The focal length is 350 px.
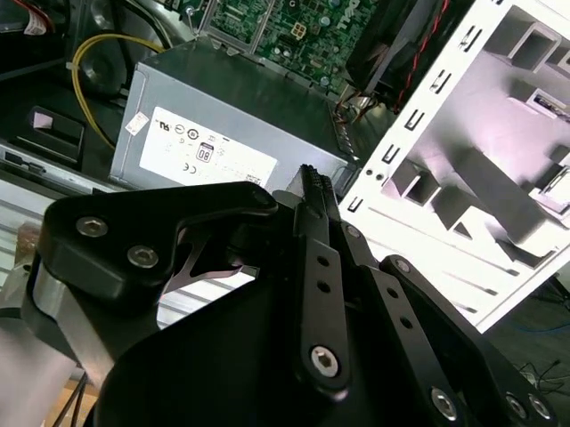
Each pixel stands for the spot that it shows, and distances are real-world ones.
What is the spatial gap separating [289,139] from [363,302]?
13.5 cm

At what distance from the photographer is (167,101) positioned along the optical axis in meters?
0.202

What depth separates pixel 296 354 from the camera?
0.204ft

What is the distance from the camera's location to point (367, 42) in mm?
251

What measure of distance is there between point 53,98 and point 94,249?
1.038 ft

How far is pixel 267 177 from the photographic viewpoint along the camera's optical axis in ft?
0.736

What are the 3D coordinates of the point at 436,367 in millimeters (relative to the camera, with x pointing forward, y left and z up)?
(73, -32, -33)

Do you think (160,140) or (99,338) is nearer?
(99,338)

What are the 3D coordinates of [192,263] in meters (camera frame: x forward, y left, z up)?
(0.104, 0.027, -0.015)

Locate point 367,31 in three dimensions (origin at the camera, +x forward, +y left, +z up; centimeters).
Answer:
(25.5, -6.0, 13.1)

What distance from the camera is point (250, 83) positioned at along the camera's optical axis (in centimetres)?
25.9

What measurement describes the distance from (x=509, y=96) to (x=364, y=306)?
1.119ft

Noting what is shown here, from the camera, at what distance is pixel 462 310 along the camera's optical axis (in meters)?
0.502

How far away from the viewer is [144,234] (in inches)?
3.15

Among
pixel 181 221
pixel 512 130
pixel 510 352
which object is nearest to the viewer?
pixel 181 221

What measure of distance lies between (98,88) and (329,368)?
1.231 ft

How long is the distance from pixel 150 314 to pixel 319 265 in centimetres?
4.2

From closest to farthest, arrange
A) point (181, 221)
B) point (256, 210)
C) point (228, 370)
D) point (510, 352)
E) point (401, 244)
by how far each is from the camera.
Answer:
point (228, 370) < point (181, 221) < point (256, 210) < point (401, 244) < point (510, 352)

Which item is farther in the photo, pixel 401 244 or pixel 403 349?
pixel 401 244

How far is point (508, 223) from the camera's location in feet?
0.912

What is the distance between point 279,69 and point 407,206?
0.701ft

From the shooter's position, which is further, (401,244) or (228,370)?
(401,244)

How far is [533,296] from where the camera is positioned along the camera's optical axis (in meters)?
1.608
